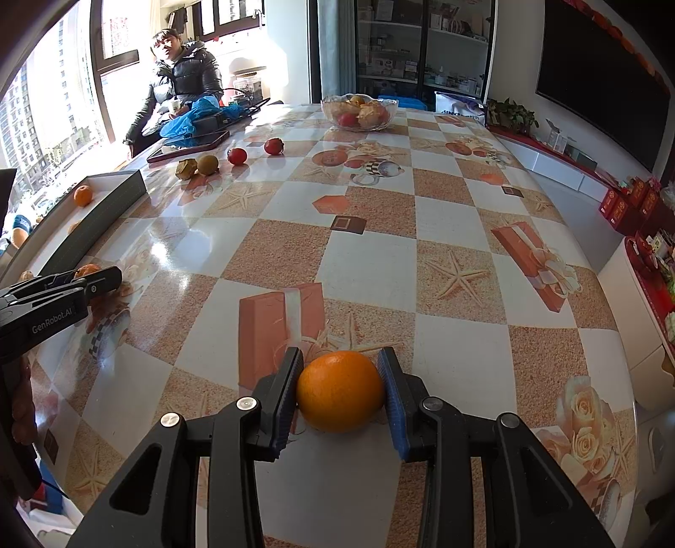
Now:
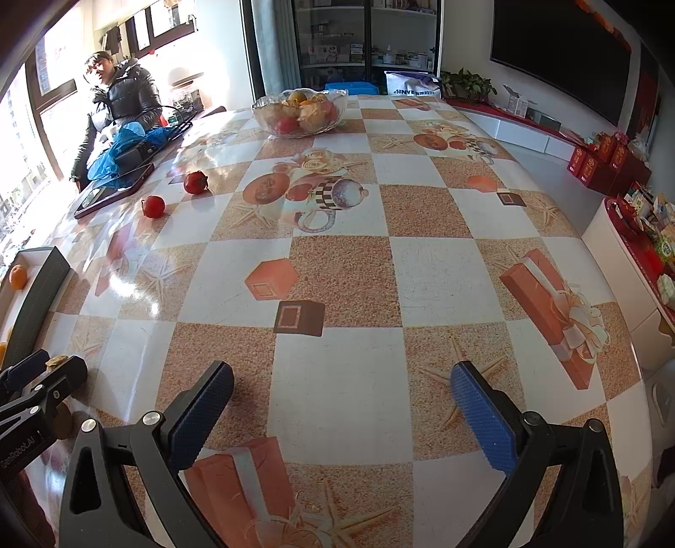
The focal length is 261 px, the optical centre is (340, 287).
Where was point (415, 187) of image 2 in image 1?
[439, 173]
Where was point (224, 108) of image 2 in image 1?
[282, 102]
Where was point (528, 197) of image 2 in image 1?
[527, 193]
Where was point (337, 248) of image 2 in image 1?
[378, 195]
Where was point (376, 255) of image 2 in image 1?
[404, 202]
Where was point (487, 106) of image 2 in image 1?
[528, 137]
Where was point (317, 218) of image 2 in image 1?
[366, 178]
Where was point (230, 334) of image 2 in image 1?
[299, 227]
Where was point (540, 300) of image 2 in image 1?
[521, 249]
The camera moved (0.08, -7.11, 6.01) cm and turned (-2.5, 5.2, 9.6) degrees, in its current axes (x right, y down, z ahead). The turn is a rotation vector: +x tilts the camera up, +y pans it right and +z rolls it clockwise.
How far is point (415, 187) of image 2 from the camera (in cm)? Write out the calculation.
Match in image 1: (439, 173)
Lens distortion: too large to triangulate
Estimated depth ~ 20.0 cm
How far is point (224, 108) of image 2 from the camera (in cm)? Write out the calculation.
Match in image 1: (282, 102)
Lens distortion: too large to triangulate
Estimated depth ~ 93.2 cm
